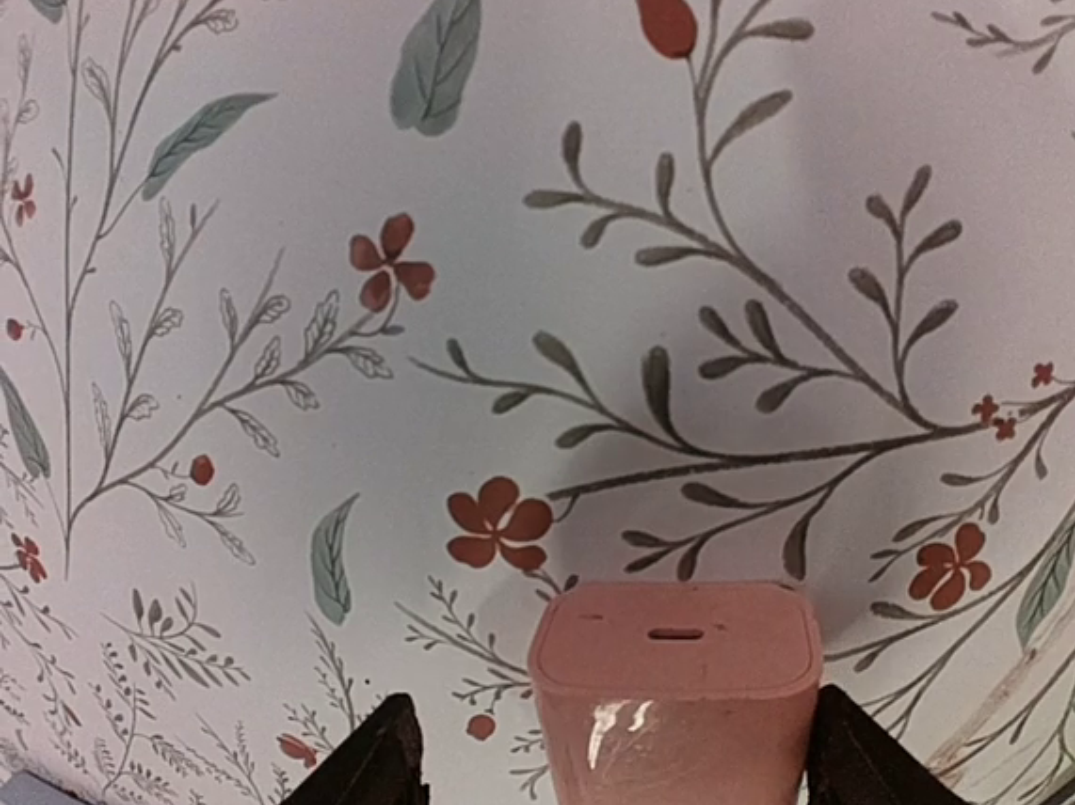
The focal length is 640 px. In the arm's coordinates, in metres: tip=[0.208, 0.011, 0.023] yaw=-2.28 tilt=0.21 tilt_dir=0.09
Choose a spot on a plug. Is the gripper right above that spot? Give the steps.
Plug: pixel (674, 710)
Going straight down, the gripper lands at: (612, 725)
Offset right in the image: about 0.009 m
Offset up in the image: about 0.014 m
Image right, in the arm's axes = (cos(yaw), sin(yaw)) = (cos(-2.28), sin(-2.28)) = (-0.651, -0.759)
Image up, in the arm's axes = (-sin(yaw), cos(yaw)) = (0.759, -0.651)
Move = offset right * image right + offset up * image up = 0.009 * (-0.651, -0.759) + 0.014 * (0.759, -0.651) = (0.005, -0.016) m
New position = tip + move = (0.208, 0.011) + (0.005, -0.016) = (0.213, -0.005) m
Distance to move = sqrt(0.005^2 + (-0.016)^2) = 0.017 m
Lined up (within 0.02 m)? 0.017 < 0.02, so yes
